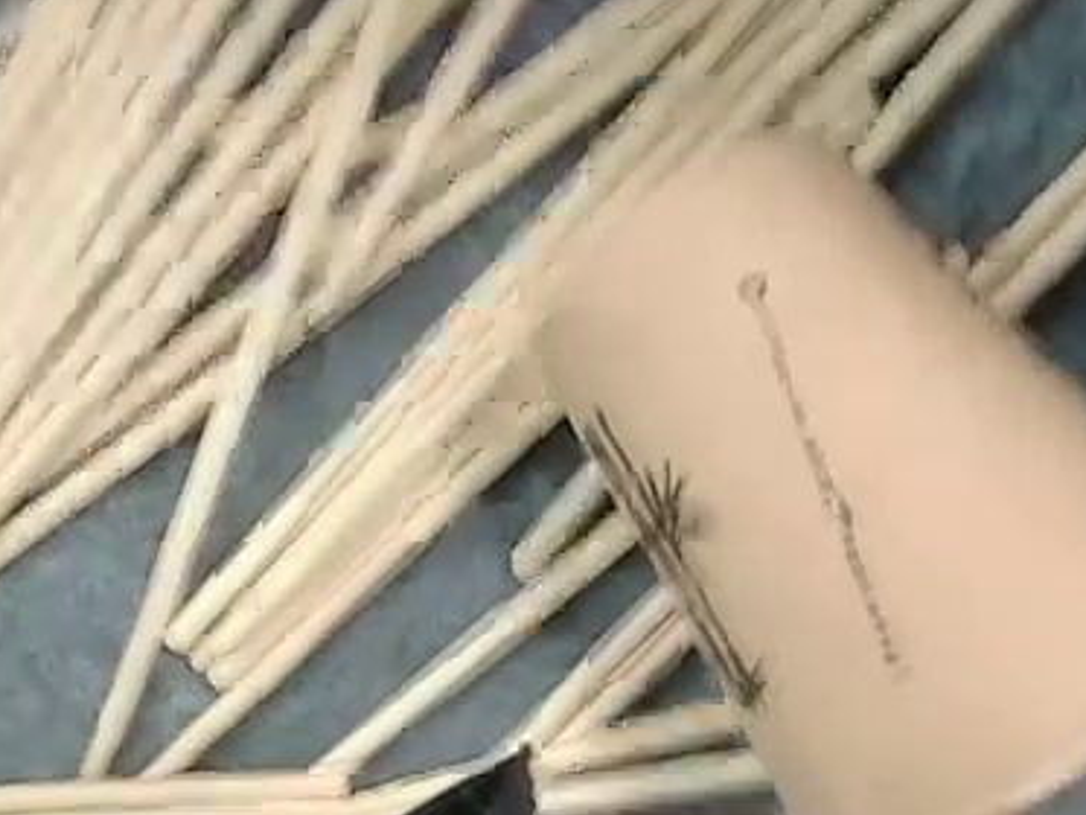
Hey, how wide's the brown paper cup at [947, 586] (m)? The breadth of the brown paper cup at [947, 586] is about 0.057 meters.
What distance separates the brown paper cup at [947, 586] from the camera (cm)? The brown paper cup at [947, 586] has a depth from the camera of 16.1 centimeters.
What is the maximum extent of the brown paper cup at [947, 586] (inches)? The true length of the brown paper cup at [947, 586], not its pixel size, is 3.6 inches.
